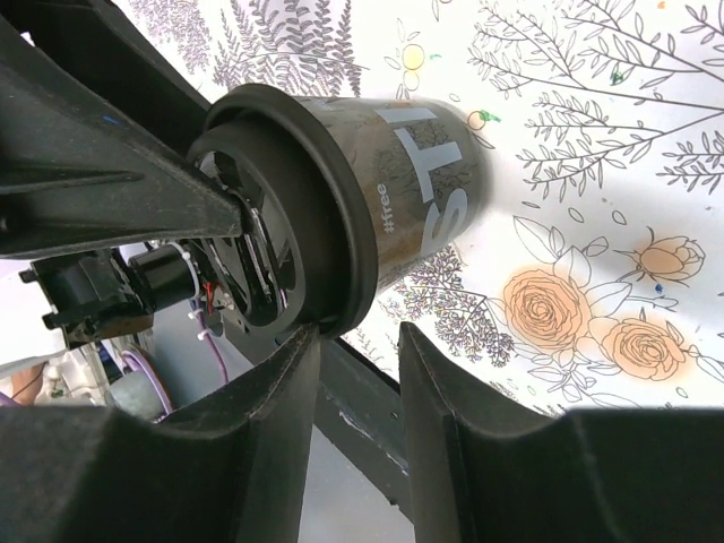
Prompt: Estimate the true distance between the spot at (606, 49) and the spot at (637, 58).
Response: 1.0 cm

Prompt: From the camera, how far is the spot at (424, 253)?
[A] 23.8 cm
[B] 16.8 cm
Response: [B] 16.8 cm

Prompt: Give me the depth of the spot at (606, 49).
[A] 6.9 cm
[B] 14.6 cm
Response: [B] 14.6 cm

